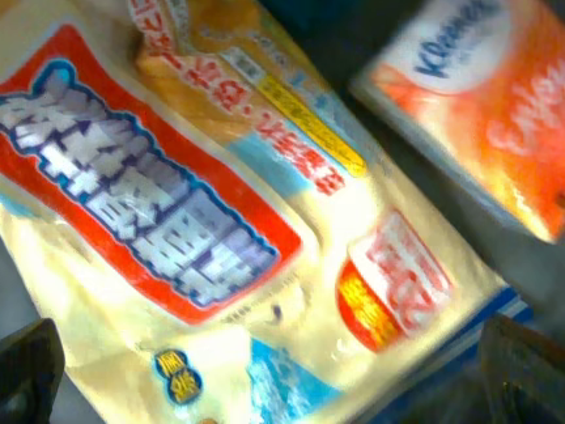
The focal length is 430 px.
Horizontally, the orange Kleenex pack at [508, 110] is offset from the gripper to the right.
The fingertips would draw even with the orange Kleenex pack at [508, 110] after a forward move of 43 millimeters.
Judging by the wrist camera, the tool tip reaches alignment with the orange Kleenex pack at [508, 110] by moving up.
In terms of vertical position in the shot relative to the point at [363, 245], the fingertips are further down.
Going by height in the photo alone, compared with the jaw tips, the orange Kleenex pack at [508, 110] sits higher.
